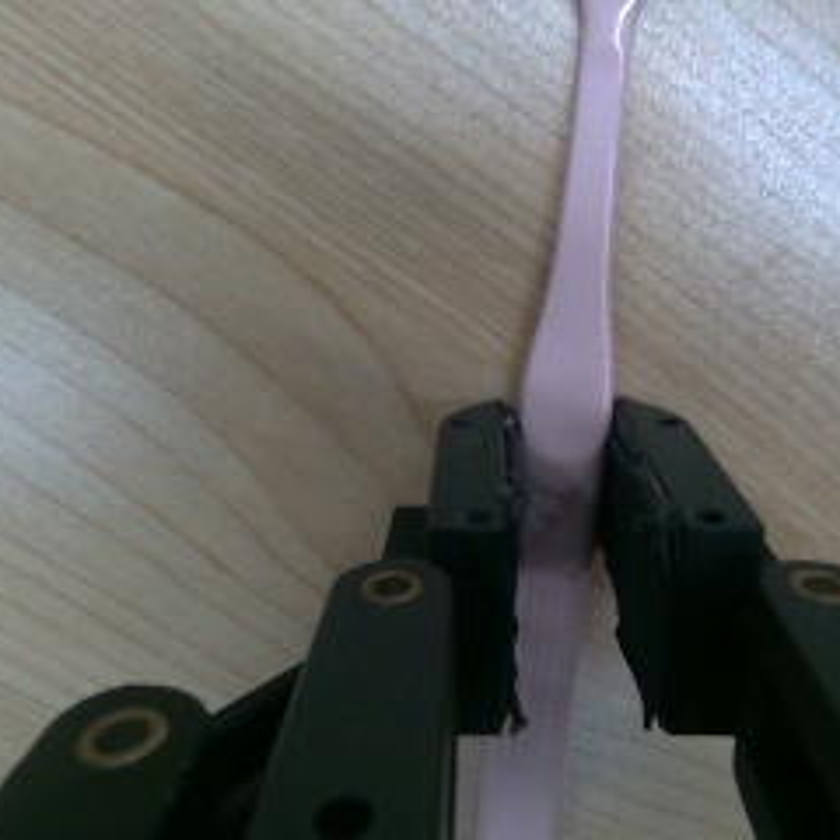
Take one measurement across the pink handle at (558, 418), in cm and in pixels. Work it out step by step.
Physical span: about 1.0 cm
Opposite edges: (521, 415), (608, 424)
Apparent span = sqrt((608 - 521)^2 + (424 - 415)^2) = 87 px
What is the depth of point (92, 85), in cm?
9.7
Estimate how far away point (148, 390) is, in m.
0.109
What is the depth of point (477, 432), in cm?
8.5
